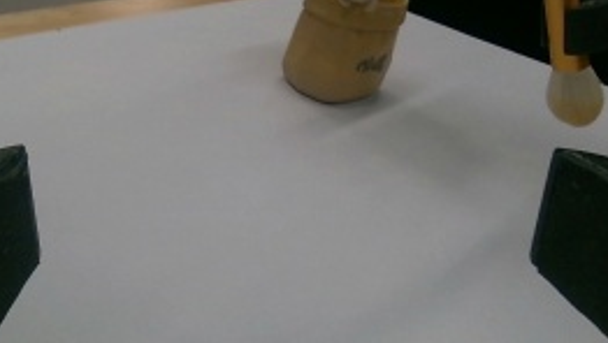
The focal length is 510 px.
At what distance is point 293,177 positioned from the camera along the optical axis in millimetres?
302

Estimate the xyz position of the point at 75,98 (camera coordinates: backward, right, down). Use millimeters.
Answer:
(-318, -153, -49)

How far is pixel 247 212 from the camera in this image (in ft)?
0.876

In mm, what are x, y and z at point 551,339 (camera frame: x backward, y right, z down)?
(-247, 110, 76)

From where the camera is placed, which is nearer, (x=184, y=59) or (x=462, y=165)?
(x=462, y=165)

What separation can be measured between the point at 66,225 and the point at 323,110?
0.686 feet

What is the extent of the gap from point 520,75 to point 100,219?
43.0cm

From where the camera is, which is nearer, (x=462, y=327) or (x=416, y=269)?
(x=462, y=327)

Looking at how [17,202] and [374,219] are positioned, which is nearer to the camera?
[17,202]

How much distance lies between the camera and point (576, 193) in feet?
0.301

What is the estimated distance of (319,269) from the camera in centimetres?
24.6

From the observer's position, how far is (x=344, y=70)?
0.370 meters

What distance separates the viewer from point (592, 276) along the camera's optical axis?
9.0cm

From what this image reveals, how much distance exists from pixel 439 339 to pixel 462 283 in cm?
4.2

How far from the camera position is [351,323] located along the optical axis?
22.5 centimetres

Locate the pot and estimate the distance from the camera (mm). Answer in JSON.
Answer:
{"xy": [344, 49], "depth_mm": 362}

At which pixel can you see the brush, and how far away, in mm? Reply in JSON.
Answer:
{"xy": [560, 22], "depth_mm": 253}

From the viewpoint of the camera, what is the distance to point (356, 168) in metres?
0.325

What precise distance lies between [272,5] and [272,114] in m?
0.239
